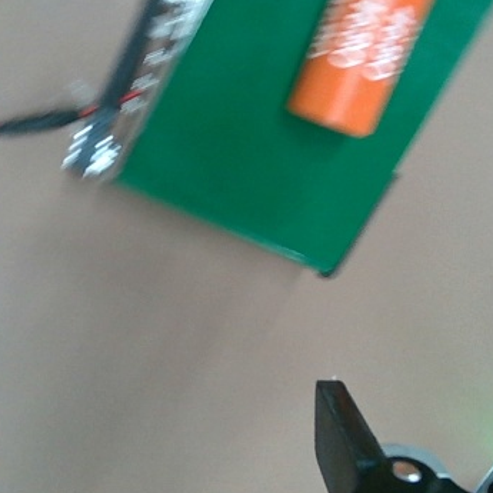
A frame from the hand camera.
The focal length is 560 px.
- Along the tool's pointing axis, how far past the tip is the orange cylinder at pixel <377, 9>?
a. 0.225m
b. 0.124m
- b.
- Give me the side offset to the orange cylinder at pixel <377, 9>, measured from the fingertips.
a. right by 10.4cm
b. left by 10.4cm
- a.
